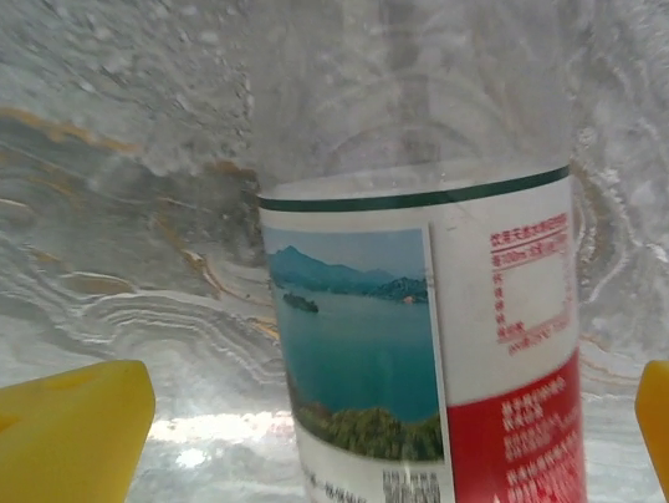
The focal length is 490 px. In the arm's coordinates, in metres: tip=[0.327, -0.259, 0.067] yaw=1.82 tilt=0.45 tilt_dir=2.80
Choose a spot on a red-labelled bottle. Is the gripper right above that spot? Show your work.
Red-labelled bottle: pixel (480, 341)
Going straight down, the gripper lands at: (393, 388)
Gap right in the picture ≈ 0.011 m
Gap up in the picture ≈ 0.014 m
Picture right, in the arm's axes = (cos(yaw), sin(yaw)) = (cos(1.82), sin(1.82)) = (-0.247, 0.969)
Picture up, in the arm's axes = (-sin(yaw), cos(yaw)) = (-0.969, -0.247)
Move = gap right × picture right + gap up × picture up = 0.011 × (-0.247, 0.969) + 0.014 × (-0.969, -0.247) = (-0.016, 0.007) m
Target = tip + move = (0.327, -0.259) + (-0.016, 0.007) = (0.311, -0.252) m
Length of the move = √((-0.016)² + 0.007²) = 0.017 m
Lined up (within 0.02 m)? 0.017 < 0.02, so yes
